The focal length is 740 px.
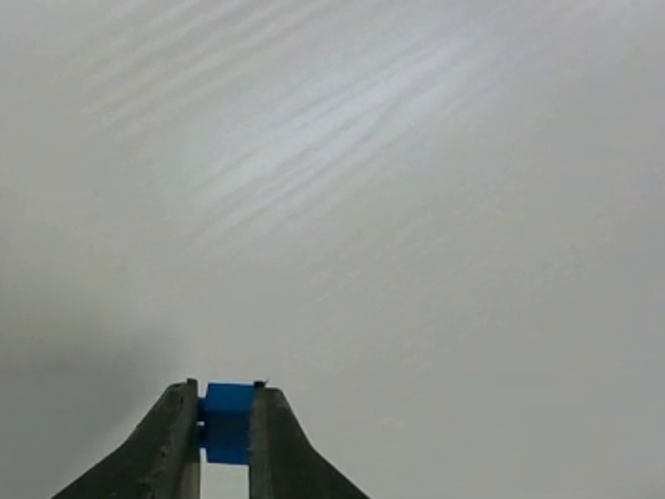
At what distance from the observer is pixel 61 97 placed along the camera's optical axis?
14.7 centimetres

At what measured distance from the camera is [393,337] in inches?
8.61

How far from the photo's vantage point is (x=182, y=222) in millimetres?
170

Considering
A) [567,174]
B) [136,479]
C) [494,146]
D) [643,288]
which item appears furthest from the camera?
[643,288]

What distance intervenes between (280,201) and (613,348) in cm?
15.9

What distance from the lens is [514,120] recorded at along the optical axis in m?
0.216

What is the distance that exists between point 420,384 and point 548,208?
67 mm

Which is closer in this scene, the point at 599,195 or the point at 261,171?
the point at 261,171

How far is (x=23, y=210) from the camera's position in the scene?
0.150m

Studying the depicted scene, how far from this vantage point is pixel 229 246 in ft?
0.588

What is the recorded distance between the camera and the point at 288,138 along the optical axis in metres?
0.178

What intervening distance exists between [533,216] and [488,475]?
97 millimetres

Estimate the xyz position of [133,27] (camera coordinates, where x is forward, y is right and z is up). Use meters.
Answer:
(0.151, -0.041, 0.045)

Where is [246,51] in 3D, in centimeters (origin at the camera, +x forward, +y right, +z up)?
(16.6, -1.9, 4.3)

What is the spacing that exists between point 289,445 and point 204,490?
0.105 metres

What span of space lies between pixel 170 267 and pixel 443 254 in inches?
3.27

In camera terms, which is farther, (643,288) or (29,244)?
(643,288)

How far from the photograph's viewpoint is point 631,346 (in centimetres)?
28.6

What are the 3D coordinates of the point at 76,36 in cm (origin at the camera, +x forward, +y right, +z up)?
(14.5, -5.1, 4.2)

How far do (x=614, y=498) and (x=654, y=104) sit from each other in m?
0.170

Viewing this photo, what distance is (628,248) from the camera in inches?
10.38

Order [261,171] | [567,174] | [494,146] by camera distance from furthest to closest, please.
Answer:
[567,174] > [494,146] > [261,171]

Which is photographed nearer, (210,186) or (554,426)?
(210,186)
